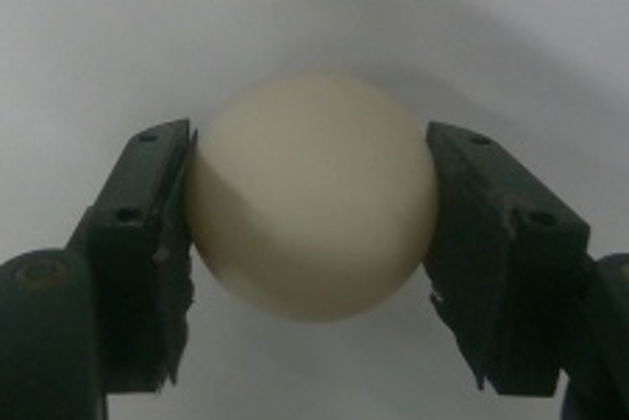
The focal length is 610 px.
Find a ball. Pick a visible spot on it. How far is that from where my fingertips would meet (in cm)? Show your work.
Where the fingertips would meet: pixel (294, 173), depth ≈ 11.2 cm
Ball: pixel (310, 173), depth ≈ 7.5 cm
Forward = object depth − fingertip depth = 7.5 − 11.2 = -3.7 cm
Right of the fingertips ≈ -0.1 cm
Down from the fingertips ≈ -0.2 cm
Total distance = √(forward² + right² + down²) = √((-3.7)² + (-0.1)² + (-0.2)²) = 3.7 cm
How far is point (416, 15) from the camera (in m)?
0.14
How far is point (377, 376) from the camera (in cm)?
13.8
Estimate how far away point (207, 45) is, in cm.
13.8
